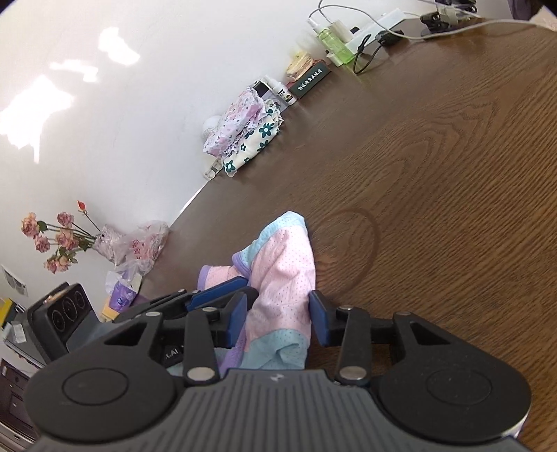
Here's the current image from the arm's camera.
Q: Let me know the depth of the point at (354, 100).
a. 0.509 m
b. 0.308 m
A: b
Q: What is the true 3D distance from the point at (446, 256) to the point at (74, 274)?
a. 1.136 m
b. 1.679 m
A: b
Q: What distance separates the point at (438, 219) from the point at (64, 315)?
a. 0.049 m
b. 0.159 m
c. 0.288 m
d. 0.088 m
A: c
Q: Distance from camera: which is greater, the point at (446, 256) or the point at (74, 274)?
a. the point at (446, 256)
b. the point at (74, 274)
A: b
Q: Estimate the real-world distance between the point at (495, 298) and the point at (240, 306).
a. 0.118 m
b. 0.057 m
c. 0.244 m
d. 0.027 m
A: a
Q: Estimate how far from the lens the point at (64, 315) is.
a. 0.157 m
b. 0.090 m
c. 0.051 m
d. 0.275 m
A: a
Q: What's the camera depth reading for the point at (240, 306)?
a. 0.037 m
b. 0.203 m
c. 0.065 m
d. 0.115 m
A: d
